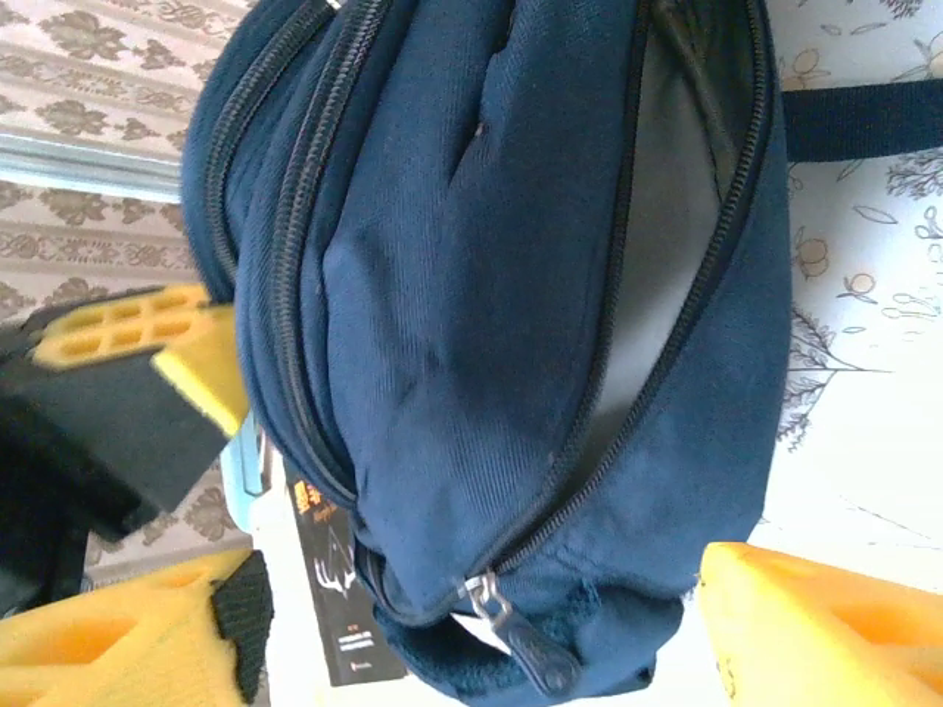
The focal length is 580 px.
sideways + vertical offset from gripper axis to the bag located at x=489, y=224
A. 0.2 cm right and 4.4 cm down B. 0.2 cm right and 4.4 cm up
B. 0.2 cm right and 4.4 cm up
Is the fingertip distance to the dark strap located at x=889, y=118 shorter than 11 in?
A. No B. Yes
B. Yes
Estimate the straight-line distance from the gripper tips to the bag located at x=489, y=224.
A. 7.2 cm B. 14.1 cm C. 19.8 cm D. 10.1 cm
A. 7.2 cm
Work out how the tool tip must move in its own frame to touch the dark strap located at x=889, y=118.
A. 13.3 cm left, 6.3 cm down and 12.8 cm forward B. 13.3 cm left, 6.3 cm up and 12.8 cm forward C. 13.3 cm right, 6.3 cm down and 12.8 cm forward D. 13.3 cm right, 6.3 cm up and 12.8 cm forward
D. 13.3 cm right, 6.3 cm up and 12.8 cm forward
